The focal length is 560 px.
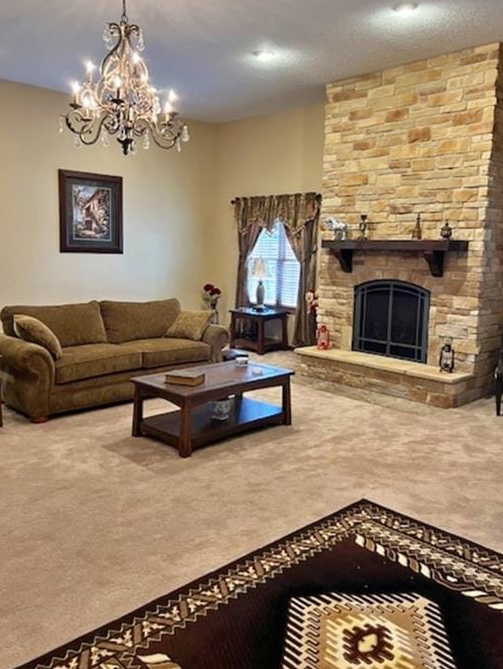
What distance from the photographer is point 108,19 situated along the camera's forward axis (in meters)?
4.28

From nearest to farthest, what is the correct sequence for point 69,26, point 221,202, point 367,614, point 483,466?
point 367,614
point 483,466
point 69,26
point 221,202

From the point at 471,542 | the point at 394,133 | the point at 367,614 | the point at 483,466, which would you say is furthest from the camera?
the point at 394,133

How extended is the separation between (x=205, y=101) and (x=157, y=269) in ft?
7.51

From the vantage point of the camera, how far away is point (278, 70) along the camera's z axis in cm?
551

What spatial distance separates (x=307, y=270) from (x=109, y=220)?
8.45 ft

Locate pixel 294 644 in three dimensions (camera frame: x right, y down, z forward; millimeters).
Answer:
(153, 1110, 2025)

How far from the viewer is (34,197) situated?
6.34m

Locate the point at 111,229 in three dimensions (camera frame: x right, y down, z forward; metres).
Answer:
(-1.78, -1.34, 7.09)

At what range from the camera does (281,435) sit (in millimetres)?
4214

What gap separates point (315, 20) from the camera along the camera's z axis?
13.9ft

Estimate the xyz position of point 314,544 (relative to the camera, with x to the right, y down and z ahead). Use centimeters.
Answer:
(30, 100, 268)

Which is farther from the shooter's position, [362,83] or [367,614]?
[362,83]

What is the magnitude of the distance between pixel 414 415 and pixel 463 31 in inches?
125

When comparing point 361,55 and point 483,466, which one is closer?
point 483,466

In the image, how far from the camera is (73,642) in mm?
2027

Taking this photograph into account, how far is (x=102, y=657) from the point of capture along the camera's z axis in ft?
6.44

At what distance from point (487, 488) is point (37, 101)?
5984 mm

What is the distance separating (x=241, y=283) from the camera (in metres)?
7.95

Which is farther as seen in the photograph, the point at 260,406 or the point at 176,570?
the point at 260,406

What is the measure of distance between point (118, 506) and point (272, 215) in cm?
513

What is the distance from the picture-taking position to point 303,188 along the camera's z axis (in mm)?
7046

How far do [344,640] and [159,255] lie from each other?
6.29m
